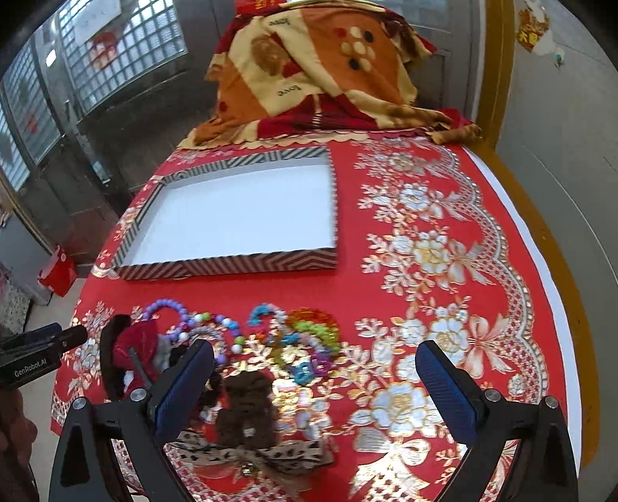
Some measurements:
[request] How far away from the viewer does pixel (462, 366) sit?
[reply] Roughly 18.2 cm.
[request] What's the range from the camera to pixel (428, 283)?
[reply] Roughly 24.6 cm.
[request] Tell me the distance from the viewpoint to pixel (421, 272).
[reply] Roughly 25.6 cm.
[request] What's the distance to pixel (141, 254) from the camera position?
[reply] Roughly 33.1 cm.
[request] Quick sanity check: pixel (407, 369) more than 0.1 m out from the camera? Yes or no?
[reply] Yes.
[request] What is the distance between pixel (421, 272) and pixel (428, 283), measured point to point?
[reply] Roughly 1.6 cm.
